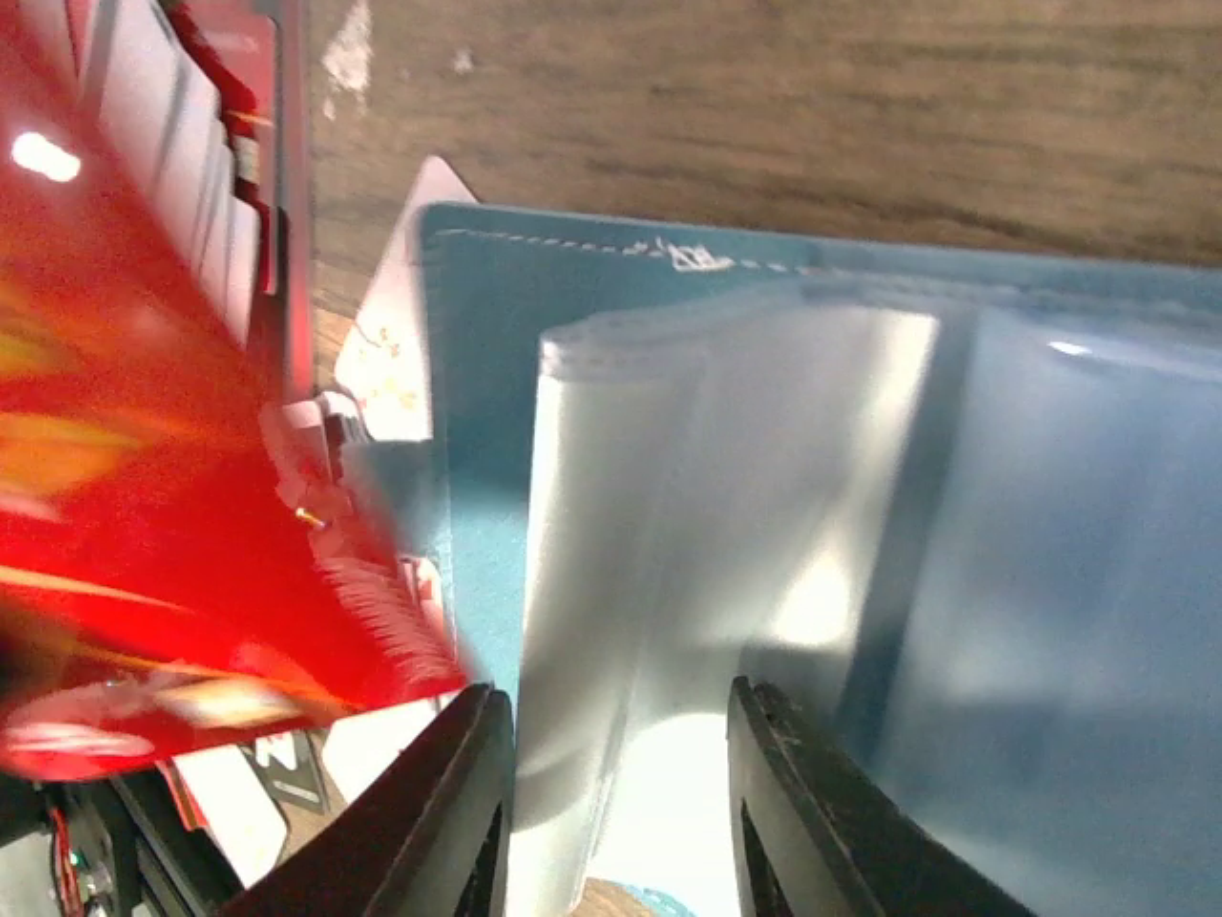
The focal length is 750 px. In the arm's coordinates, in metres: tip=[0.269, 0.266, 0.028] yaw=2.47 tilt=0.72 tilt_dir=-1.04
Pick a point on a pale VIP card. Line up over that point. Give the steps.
Pale VIP card: pixel (384, 358)
Spot straight below the gripper: (666, 696)
Offset right in the picture: about -0.068 m
Offset up in the picture: about 0.043 m
Picture right, in the arm's axes = (cos(yaw), sin(yaw)) = (cos(2.47), sin(2.47)) = (-0.783, 0.622)
Picture up, in the arm's axes = (-sin(yaw), cos(yaw)) = (-0.622, -0.783)
Move = offset right * picture right + offset up * picture up = -0.068 * (-0.783, 0.622) + 0.043 * (-0.622, -0.783) = (0.026, -0.076) m
Target = tip + move = (0.269, 0.266) + (0.026, -0.076) = (0.295, 0.190) m
Distance to move = sqrt(0.026^2 + (-0.076)^2) = 0.080 m
Lined up already (within 0.02 m)? 0.080 >= 0.02, so no
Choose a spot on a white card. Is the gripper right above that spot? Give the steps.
White card: pixel (249, 826)
Spot straight below the gripper: (666, 696)
Offset right in the picture: about -0.167 m
Offset up in the picture: about -0.110 m
Picture right, in the arm's axes = (cos(yaw), sin(yaw)) = (cos(2.47), sin(2.47)) = (-0.783, 0.622)
Picture up, in the arm's axes = (-sin(yaw), cos(yaw)) = (-0.622, -0.783)
Move = offset right * picture right + offset up * picture up = -0.167 * (-0.783, 0.622) + (-0.110) * (-0.622, -0.783) = (0.199, -0.018) m
Target = tip + move = (0.269, 0.266) + (0.199, -0.018) = (0.468, 0.248) m
Distance to move = sqrt(0.199^2 + (-0.018)^2) = 0.200 m
Lined up (within 0.02 m)? 0.200 >= 0.02, so no
